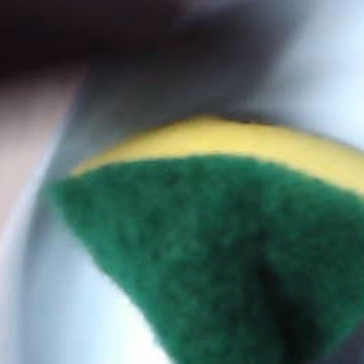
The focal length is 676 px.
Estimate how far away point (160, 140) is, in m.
0.129
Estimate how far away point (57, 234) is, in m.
0.195
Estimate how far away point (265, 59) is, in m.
0.163
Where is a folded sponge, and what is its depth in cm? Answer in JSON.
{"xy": [243, 262], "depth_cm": 10.9}
